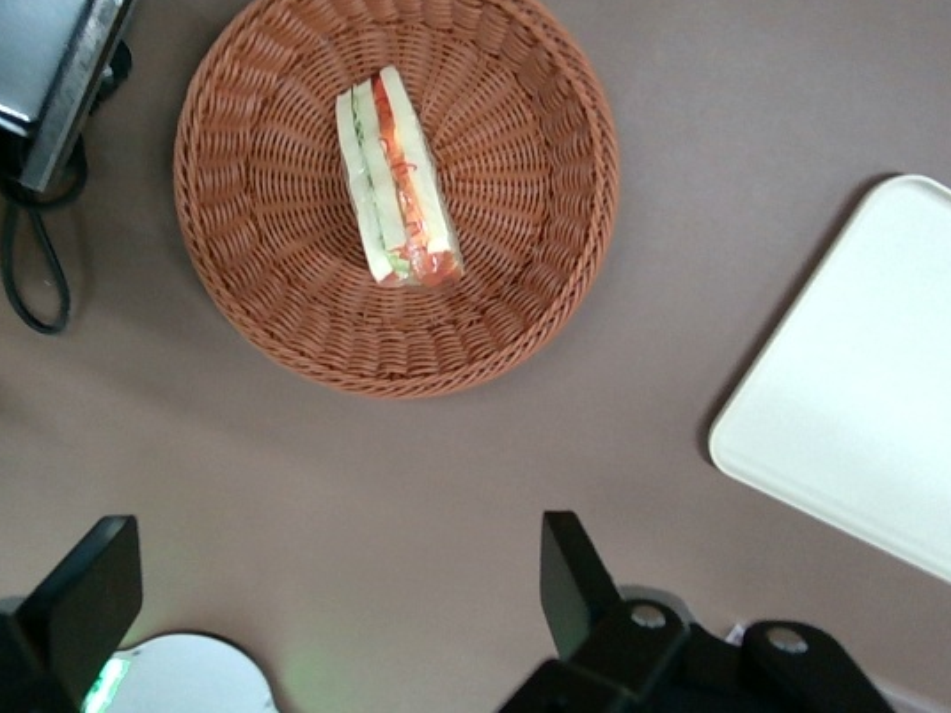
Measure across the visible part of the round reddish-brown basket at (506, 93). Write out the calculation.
True size: about 29.2 cm
Edges: (174, 173), (618, 173)
Size in the image = 618 - 174 = 444 px
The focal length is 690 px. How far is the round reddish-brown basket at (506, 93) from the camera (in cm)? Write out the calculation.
Depth = focal length * true size / size in the image = 690 * 29.2 / 444 = 45.4 cm
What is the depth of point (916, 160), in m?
0.497
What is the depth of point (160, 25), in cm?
48.3
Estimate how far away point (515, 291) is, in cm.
50.6
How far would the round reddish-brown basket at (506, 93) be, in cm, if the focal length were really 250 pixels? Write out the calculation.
Depth = focal length * true size / size in the image = 250 * 29.2 / 444 = 16.4 cm
